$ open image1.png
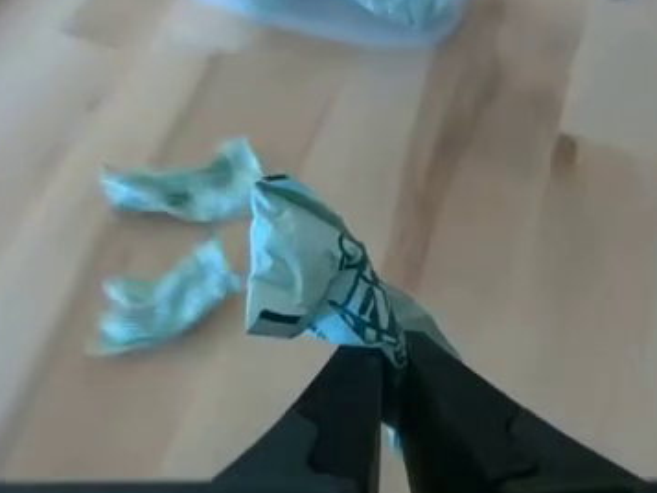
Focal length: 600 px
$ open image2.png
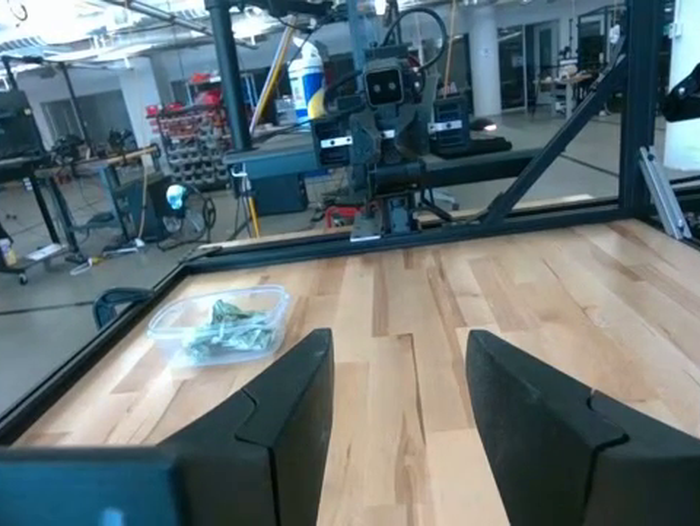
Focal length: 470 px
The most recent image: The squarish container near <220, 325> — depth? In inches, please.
18.5

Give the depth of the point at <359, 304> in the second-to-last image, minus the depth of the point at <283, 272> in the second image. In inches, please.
-21.7

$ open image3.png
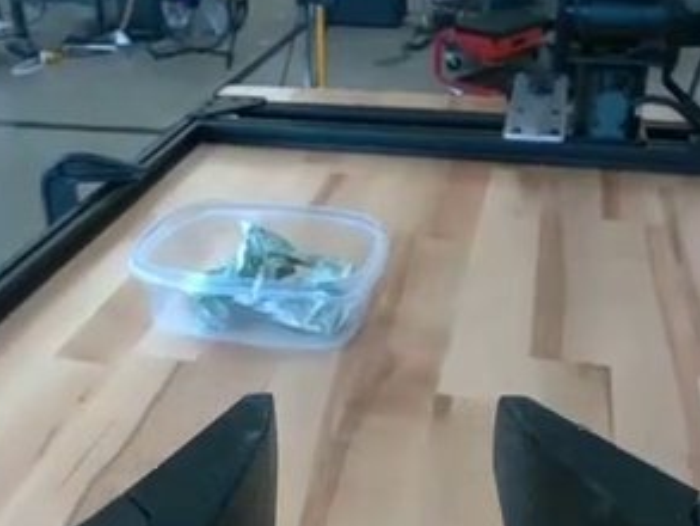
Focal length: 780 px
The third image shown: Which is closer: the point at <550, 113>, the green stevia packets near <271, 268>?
green stevia packets near <271, 268>

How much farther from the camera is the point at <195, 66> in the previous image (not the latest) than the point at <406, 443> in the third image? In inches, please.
125.9

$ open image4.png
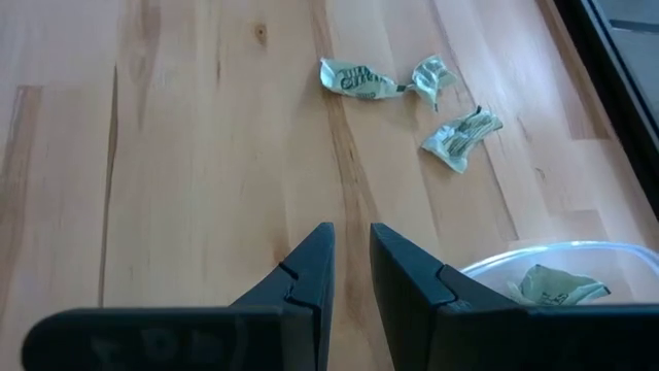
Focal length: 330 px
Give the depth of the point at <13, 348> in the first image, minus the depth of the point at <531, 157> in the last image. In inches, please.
-1.6

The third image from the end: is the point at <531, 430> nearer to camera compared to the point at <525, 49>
yes

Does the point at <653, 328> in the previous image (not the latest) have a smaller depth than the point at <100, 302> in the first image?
no

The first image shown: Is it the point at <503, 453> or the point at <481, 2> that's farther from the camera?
point at <481, 2>

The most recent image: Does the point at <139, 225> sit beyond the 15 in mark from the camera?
no

